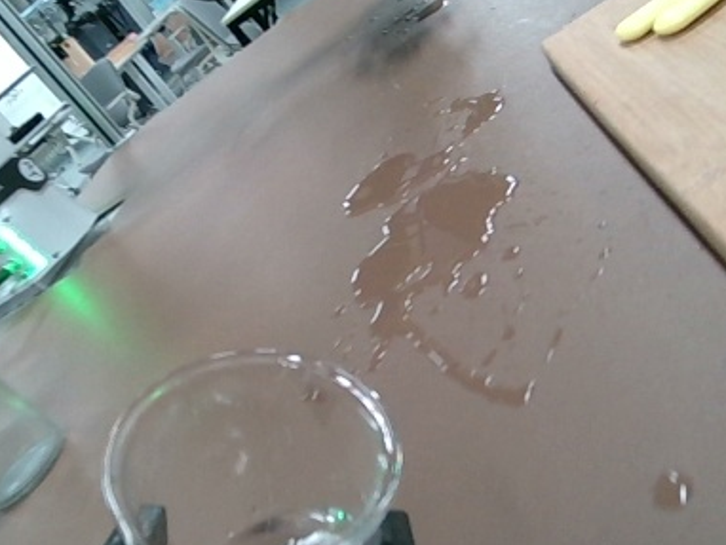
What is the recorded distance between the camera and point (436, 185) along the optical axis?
46.4cm

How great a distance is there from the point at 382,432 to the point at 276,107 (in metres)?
0.790

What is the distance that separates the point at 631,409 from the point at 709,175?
0.328 feet

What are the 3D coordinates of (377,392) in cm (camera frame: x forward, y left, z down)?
(33.7, -0.6, 5.5)

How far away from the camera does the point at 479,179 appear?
43.4 centimetres

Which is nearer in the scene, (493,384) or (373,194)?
(493,384)

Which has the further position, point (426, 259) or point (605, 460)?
point (426, 259)

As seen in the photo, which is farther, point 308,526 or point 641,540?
point 641,540

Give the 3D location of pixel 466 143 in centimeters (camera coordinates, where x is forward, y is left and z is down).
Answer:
(48.6, -6.7, -8.4)

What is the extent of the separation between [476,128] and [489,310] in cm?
19.7

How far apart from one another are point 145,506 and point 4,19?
1654 millimetres

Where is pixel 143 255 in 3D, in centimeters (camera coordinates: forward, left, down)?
(78.4, 23.8, -1.8)

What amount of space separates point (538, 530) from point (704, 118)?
0.620ft

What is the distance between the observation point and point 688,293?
269 mm

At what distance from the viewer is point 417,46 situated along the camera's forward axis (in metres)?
0.740

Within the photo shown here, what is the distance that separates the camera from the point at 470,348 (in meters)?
0.321

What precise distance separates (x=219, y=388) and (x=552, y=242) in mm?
219

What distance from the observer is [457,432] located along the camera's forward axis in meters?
0.286

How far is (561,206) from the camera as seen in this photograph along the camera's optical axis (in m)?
0.362

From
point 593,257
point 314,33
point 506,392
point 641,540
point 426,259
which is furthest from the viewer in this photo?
point 314,33

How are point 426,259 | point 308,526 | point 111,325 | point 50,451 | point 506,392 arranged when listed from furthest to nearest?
point 111,325
point 50,451
point 426,259
point 506,392
point 308,526

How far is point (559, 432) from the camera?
255 mm

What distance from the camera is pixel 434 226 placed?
16.75 inches
